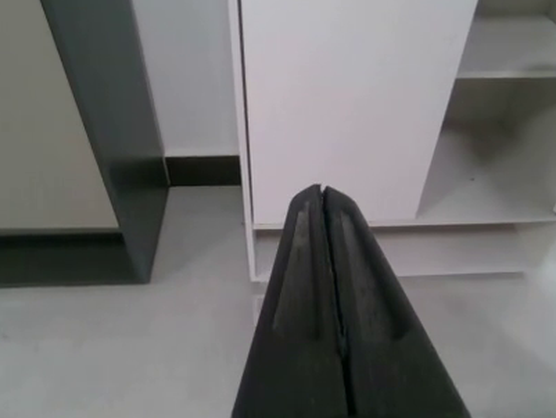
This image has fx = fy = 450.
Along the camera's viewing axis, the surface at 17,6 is 41.4 centimetres out.
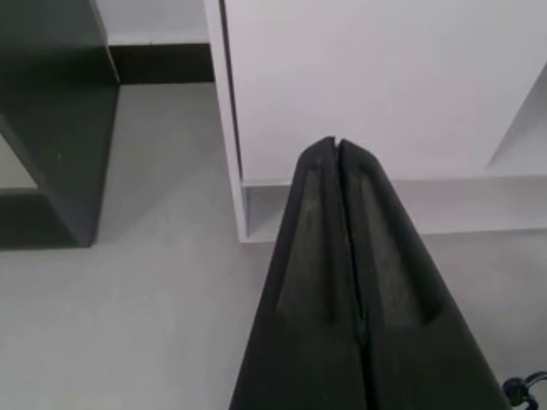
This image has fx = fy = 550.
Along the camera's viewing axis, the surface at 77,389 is 53.2 centimetres out.
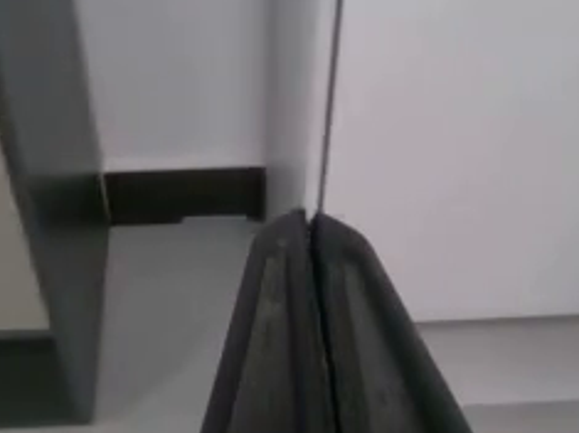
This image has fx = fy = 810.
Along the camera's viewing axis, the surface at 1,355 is 63.5 centimetres out.
